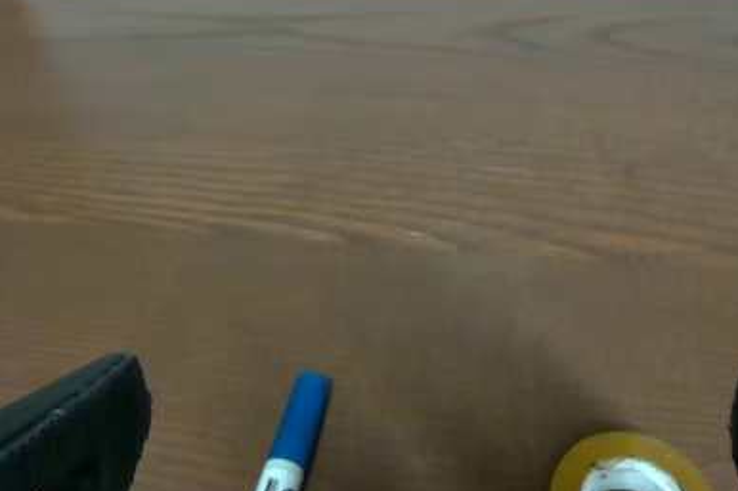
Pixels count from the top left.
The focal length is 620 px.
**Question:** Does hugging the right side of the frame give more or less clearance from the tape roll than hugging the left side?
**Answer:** less

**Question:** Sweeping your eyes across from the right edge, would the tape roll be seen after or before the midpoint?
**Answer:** before

